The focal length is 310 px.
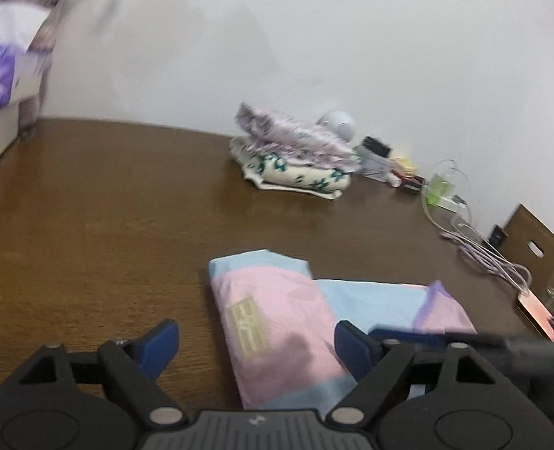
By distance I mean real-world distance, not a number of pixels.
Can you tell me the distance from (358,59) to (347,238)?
49.3cm

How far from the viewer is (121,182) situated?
331 millimetres

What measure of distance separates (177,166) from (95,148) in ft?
0.423

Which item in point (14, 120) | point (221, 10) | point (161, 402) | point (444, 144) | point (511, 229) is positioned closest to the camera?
point (161, 402)

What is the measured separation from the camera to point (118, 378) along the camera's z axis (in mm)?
66

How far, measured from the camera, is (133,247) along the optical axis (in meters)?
0.253

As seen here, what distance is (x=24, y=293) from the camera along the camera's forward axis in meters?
0.163

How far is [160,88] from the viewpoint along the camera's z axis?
0.531m

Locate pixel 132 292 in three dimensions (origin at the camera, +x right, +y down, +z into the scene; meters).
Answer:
(-0.109, 0.049, 0.211)

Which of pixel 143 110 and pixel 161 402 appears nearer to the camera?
pixel 161 402

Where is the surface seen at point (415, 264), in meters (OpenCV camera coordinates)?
(0.220, 0.058, 0.451)

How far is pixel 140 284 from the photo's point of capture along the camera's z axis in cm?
22.1

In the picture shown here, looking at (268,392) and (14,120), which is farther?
(14,120)

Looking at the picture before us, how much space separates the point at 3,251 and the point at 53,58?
17.20 inches

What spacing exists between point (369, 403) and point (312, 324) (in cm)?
14.1

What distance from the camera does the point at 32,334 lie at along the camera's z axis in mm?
143

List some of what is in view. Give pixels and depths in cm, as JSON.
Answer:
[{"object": "brown table", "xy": [91, 222], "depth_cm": 25.6}]

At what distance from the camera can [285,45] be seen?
1.898ft
